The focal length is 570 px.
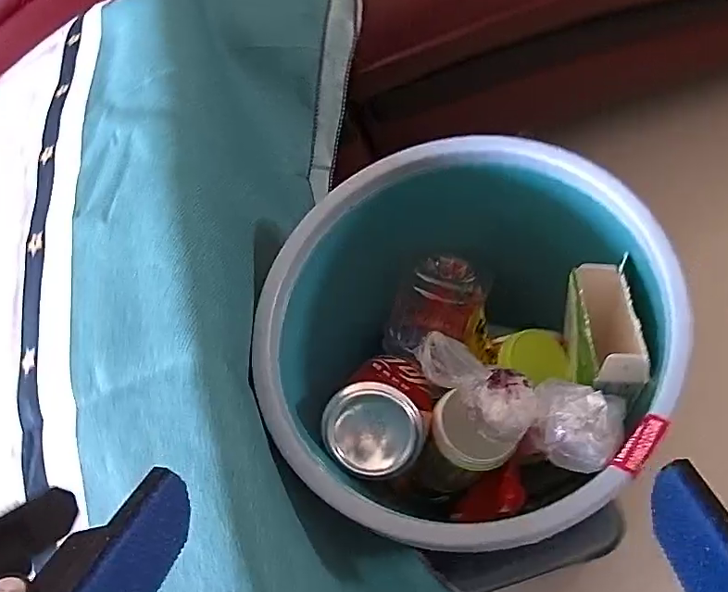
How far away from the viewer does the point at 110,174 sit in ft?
1.12

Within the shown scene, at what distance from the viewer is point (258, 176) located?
0.41 m

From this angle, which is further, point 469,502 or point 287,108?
point 287,108

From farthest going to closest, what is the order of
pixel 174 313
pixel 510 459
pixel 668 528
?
pixel 510 459 → pixel 174 313 → pixel 668 528

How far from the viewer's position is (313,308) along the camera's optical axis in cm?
35.5

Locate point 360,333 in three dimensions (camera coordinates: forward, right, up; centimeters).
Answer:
(41.4, -0.2, -2.7)

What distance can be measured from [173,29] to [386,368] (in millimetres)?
316

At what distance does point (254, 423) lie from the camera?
258 mm

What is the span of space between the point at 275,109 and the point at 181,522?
0.45m

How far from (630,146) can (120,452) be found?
0.80 meters

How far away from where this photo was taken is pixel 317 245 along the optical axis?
340 millimetres

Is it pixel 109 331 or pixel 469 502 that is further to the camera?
pixel 469 502

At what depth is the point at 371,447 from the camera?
0.972 feet

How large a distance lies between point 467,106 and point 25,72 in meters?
0.50

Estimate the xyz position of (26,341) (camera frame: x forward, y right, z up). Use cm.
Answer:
(30.2, -20.6, -2.6)

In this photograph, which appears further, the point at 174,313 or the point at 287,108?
the point at 287,108

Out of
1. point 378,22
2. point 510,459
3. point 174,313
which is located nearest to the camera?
point 174,313

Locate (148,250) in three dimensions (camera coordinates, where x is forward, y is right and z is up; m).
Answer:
(0.295, -0.118, 0.025)

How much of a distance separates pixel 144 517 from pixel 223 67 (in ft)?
1.46

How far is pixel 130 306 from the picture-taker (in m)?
0.28

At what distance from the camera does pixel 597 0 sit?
0.51 metres

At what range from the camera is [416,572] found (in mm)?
308

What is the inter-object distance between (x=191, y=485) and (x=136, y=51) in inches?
13.72
